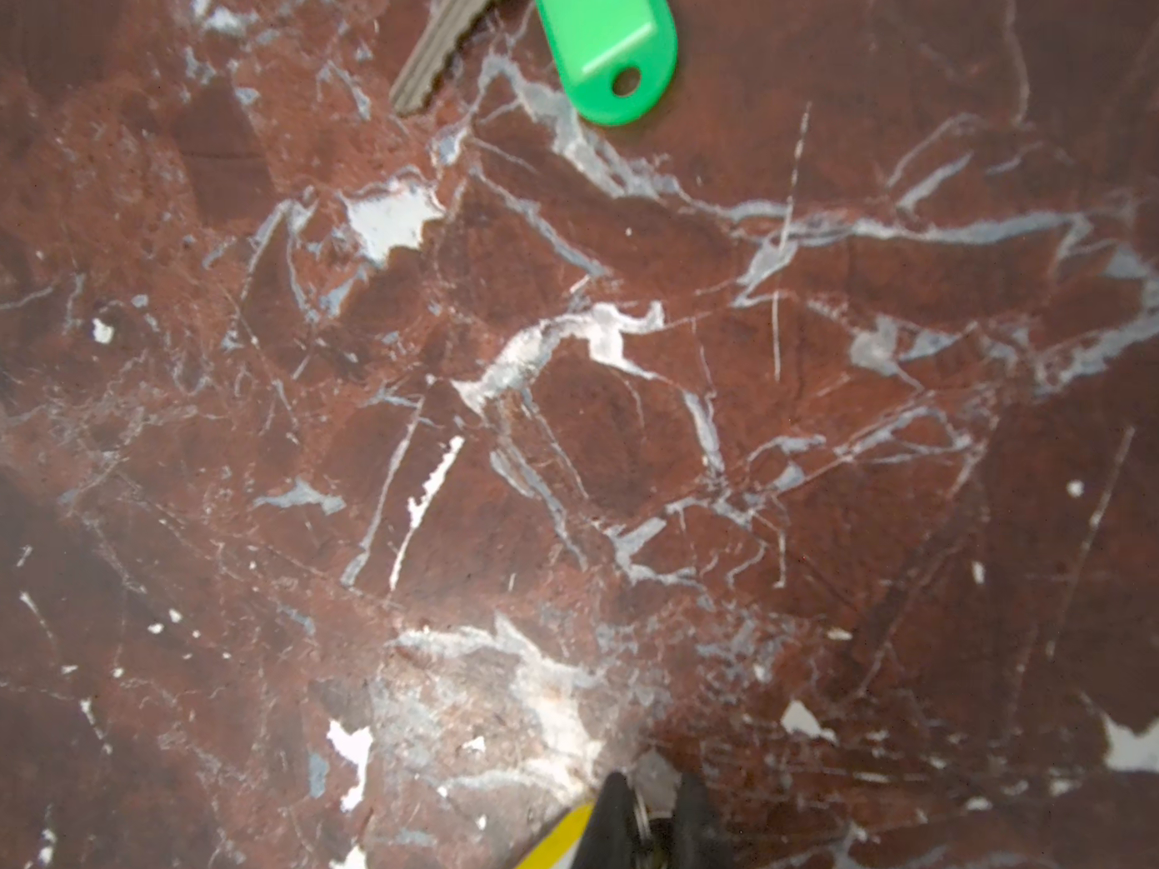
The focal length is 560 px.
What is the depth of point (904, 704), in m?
0.092
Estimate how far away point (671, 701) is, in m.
0.101
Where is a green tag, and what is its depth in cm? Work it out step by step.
Position in the image: (607, 17)
Opposite edges: (553, 56), (672, 19)
Size in pixels = sqrt((672 - 553)^2 + (56 - 19)^2) = 125 px
Physical size: about 2.2 cm
Distance from the camera = focal length * physical size / size in pixels = 560 * 2.2 / 125 = 9.9 cm
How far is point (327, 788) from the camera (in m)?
0.116
